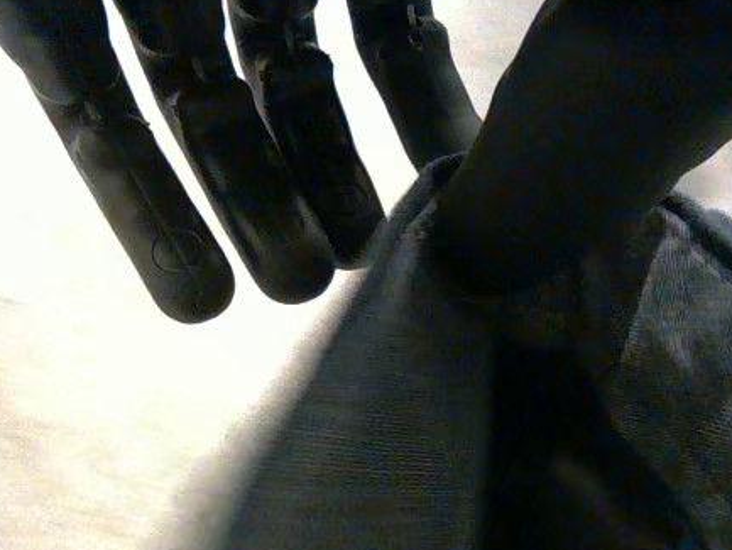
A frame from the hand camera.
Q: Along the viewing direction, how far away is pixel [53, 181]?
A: Somewhere near 61.7 cm.
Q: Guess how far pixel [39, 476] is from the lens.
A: 52.9 cm or so.
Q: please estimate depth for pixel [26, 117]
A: About 62.5 cm from the camera.
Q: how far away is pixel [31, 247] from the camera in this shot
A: 58.7 cm.
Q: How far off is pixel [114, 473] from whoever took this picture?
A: Maybe 56.0 cm.
